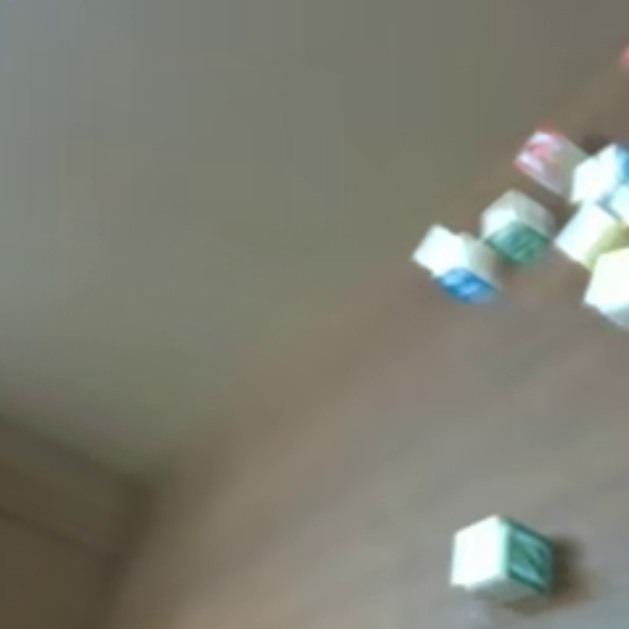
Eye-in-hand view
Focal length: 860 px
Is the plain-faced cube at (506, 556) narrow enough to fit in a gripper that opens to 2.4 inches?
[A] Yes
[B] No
A
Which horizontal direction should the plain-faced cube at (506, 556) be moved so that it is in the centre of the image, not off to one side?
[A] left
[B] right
A
